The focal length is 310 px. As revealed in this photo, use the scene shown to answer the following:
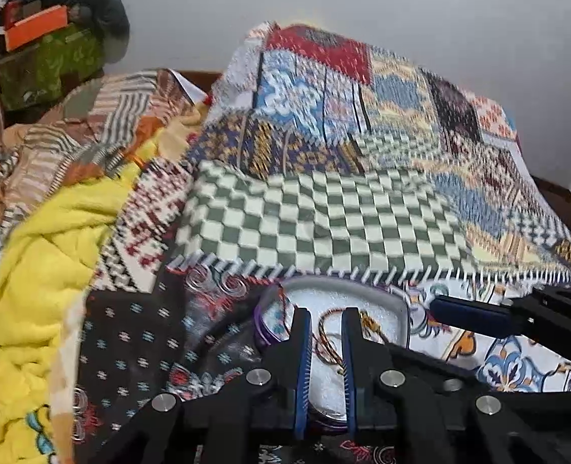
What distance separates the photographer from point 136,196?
27.7cm

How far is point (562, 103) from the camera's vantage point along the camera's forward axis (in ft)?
3.807

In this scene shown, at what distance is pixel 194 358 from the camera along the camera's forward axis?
0.181 m

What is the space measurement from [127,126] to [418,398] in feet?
2.730

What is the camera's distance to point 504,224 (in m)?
0.314

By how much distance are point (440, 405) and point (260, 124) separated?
16.91 inches

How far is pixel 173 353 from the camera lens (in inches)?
7.17

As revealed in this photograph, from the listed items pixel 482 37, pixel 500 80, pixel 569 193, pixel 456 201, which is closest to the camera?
pixel 456 201

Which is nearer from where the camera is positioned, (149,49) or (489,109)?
(489,109)

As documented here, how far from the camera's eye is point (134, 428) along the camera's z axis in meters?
0.055

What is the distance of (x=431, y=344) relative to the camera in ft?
0.676

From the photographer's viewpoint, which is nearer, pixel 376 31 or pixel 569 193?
pixel 376 31

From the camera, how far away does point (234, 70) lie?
0.520m

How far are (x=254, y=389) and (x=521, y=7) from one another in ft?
5.767

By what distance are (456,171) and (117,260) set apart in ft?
1.409

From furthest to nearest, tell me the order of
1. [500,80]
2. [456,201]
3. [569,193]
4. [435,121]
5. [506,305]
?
[569,193]
[500,80]
[435,121]
[456,201]
[506,305]

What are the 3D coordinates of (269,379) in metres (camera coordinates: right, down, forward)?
(-0.005, 0.039, 0.075)

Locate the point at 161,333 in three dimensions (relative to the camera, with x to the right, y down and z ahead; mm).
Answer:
(-84, 66, 186)

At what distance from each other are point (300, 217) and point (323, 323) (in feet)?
0.321

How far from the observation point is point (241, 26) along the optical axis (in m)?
1.168

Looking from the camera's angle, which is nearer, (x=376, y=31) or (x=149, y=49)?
(x=376, y=31)

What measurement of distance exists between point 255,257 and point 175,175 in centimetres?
13.9

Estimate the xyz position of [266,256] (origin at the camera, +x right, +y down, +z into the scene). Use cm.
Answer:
(-1.4, 1.9, 23.4)
